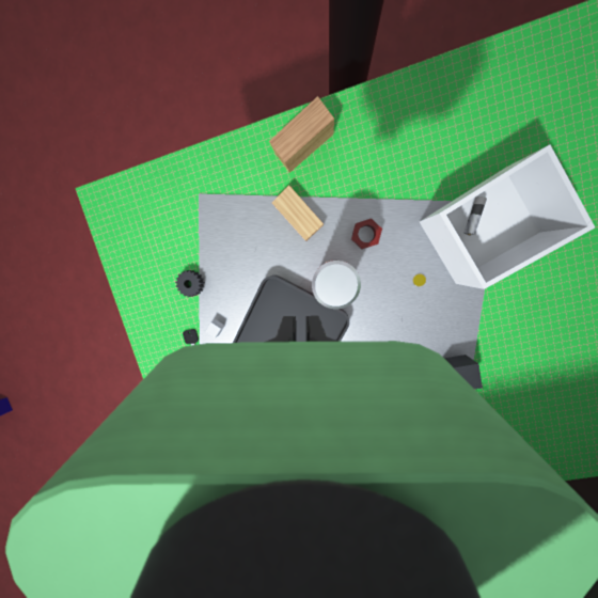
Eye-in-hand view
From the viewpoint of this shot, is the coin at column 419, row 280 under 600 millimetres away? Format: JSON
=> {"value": true}
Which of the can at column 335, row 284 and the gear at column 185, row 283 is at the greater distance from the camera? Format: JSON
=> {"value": "gear"}
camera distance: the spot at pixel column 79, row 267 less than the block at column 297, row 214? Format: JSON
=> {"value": false}
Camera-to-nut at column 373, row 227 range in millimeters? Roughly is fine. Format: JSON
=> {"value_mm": 387}
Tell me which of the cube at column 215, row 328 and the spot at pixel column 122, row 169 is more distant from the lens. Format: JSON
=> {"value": "spot at pixel column 122, row 169"}
